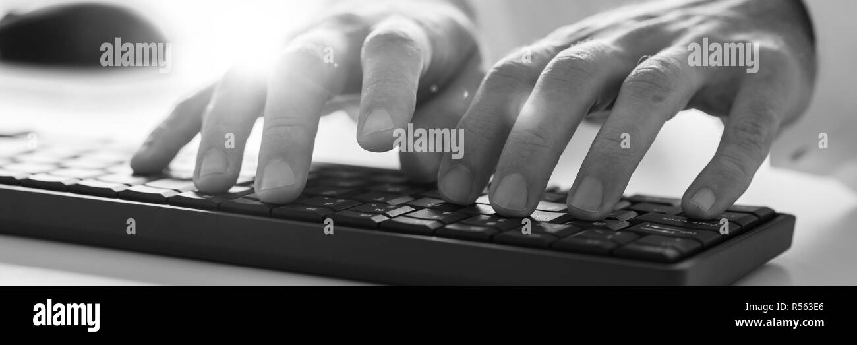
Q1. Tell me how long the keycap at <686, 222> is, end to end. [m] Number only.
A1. 0.040

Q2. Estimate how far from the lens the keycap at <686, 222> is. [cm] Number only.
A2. 40.2

